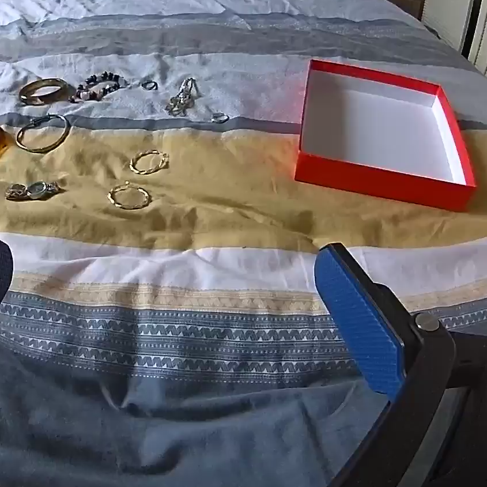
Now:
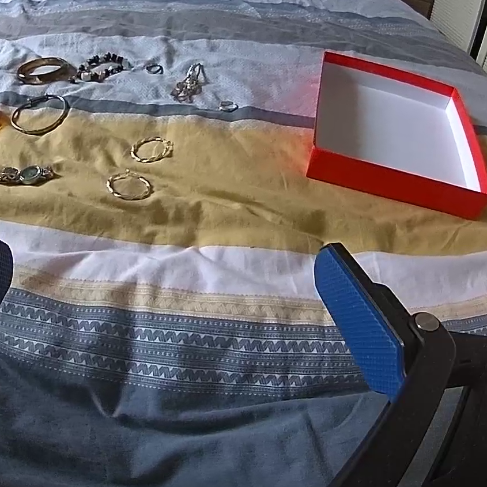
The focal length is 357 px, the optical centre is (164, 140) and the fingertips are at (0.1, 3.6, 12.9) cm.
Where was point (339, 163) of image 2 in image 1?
[326, 165]
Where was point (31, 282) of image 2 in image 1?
[42, 287]
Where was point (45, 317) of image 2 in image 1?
[56, 318]
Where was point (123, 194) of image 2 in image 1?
[123, 204]
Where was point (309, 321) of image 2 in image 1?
[298, 312]
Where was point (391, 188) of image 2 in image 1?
[378, 187]
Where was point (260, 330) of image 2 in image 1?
[253, 321]
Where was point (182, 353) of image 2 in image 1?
[182, 344]
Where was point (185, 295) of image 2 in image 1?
[183, 293]
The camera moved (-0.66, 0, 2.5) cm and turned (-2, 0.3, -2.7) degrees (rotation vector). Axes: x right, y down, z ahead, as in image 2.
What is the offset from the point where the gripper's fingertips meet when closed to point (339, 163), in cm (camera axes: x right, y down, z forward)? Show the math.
Same point in image 1: (326, 165)
Lens distortion: too large to triangulate
Depth by eye ≈ 29.4 cm
Right of the camera ≈ 15.8 cm
Down from the camera ≈ 2.0 cm
Offset = (right, down, depth) - fingertips = (15.8, 2.0, 29.4) - (0.1, 3.6, 12.9) = (15.7, -1.6, 16.5) cm
Would the fingertips close on that exact spot? no
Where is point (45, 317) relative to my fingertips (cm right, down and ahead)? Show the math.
Same point in image 1: (56, 318)
Lens distortion: noticeable, but triangulation still works here
With the camera's turn undone = (56, 318) rotated by (2, -0.3, 2.7) degrees = (48, 298)
Shift in y = 298 - 317 = -19 px
Pixels from centre = 298 - 140 = 158 px
Depth = (focal length · move down - pixels from centre · move ahead) / shift = (357 · 0 - 158 · 2.5) / (-19) = (0 - 395) / (-19) = -395 / (-19) = 20.8 cm
Right of the camera ≈ -7.9 cm
Down from the camera ≈ 11.8 cm
Offset = (right, down, depth) - fingertips = (-7.9, 11.8, 20.8) - (0.1, 3.6, 12.9) = (-8.0, 8.2, 7.9) cm
Would the fingertips close on that exact spot? no
